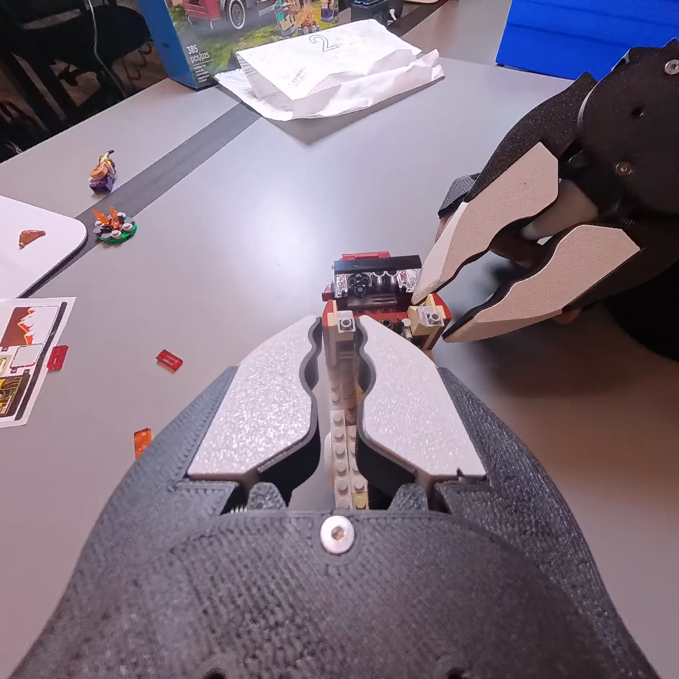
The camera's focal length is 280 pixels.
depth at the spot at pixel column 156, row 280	22.9 centimeters
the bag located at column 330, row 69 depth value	34.4 centimeters
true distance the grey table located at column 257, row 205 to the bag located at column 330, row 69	21.9 centimeters
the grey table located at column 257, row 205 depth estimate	27.5 centimeters
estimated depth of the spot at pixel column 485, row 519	5.6 centimeters
